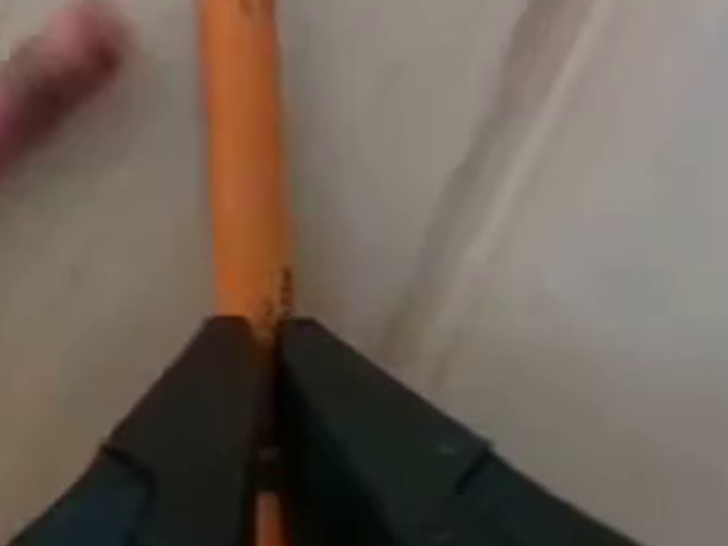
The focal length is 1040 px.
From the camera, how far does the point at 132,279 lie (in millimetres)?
116

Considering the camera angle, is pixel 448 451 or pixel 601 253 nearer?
pixel 448 451

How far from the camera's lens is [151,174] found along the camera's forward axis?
0.117 m

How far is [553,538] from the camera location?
0.068m

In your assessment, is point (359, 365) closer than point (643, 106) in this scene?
Yes

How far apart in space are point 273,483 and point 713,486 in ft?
0.167

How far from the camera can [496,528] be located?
0.224ft

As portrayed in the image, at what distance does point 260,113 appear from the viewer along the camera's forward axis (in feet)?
0.366

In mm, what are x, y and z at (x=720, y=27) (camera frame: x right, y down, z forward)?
(39, -28, 124)

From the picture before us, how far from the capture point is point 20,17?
4.58 inches

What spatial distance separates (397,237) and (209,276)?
22 millimetres

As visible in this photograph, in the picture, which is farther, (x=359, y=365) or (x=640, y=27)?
(x=640, y=27)

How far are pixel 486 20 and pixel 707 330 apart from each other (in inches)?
1.65

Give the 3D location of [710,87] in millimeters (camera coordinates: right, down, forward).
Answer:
(38, -21, 124)

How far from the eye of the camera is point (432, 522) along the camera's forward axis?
0.068 meters

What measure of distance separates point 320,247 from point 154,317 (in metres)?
0.020

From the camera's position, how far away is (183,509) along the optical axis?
0.217 ft

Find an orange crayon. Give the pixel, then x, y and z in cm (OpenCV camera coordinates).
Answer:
[237,49], at (-1.4, -2.4, 11.1)
